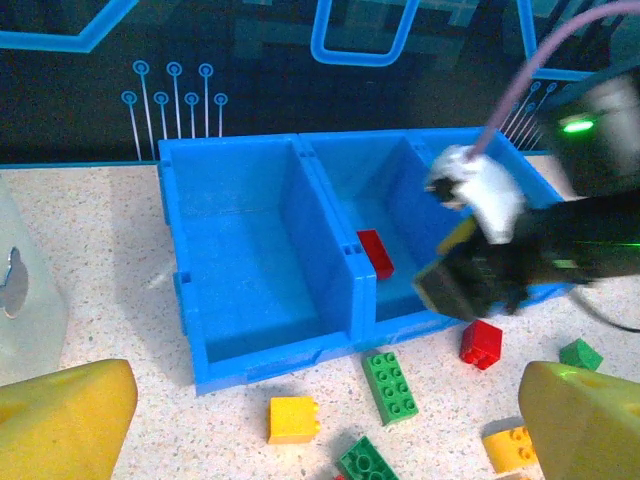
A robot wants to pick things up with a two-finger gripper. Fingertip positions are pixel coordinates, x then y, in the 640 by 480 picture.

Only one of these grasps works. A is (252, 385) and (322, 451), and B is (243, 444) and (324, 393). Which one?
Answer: B

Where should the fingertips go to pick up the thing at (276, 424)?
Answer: [[290, 393], [291, 456]]

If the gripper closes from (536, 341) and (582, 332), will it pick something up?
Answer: No

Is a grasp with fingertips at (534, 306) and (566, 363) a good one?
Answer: No

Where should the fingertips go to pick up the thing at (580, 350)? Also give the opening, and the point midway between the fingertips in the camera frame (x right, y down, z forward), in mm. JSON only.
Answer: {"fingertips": [[555, 340], [590, 383]], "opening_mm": 56, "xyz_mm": [299, 145, 456]}

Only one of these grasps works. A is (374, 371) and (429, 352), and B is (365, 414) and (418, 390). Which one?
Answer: B

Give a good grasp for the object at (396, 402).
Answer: [[363, 396], [410, 382]]

